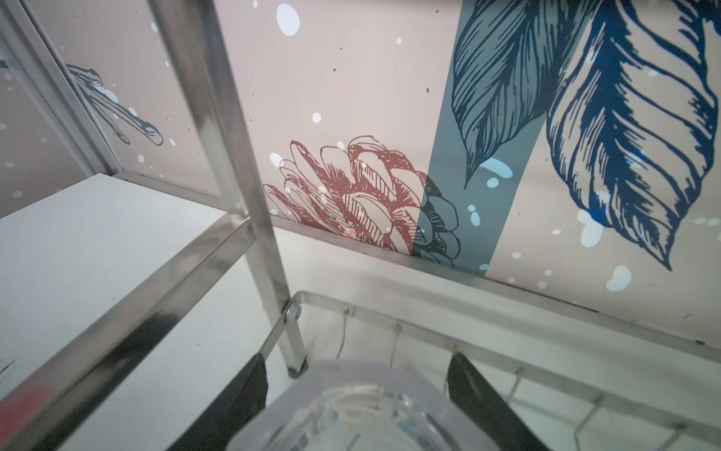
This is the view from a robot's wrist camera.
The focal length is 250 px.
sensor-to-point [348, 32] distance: 0.224 metres.
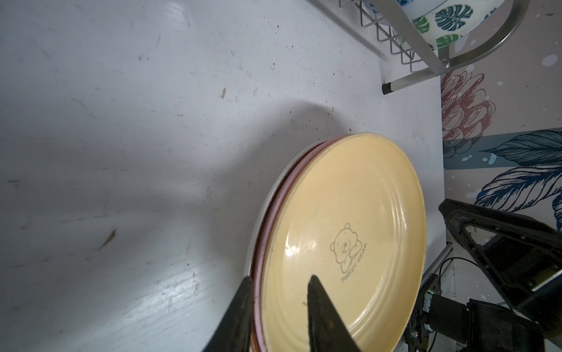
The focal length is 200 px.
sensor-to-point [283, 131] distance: 0.182 metres.
